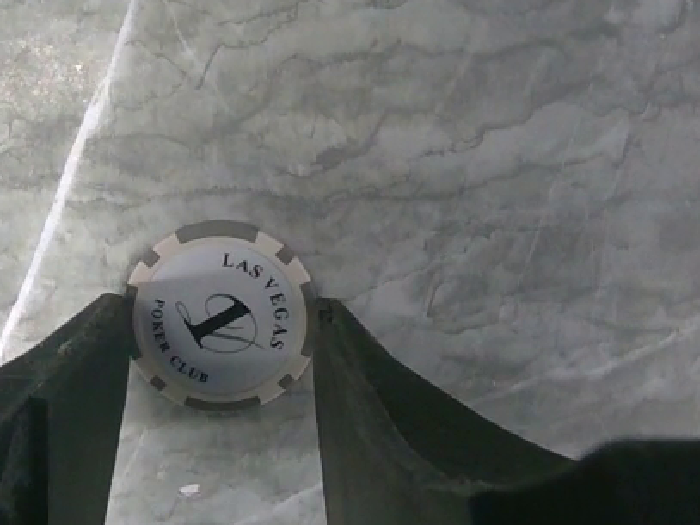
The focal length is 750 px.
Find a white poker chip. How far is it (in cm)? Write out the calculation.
Position in the image: (221, 288)
Edges: (214, 220), (233, 409)
Size in the image = √((233 − 214)² + (409 − 220)²) = 190 px
Real size ≈ 4.0 cm
Depth = focal length × real size / size in the image = 750 × 4.0 / 190 = 15.8 cm
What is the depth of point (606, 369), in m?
0.155
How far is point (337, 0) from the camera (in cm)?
14.1
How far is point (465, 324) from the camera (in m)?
0.153
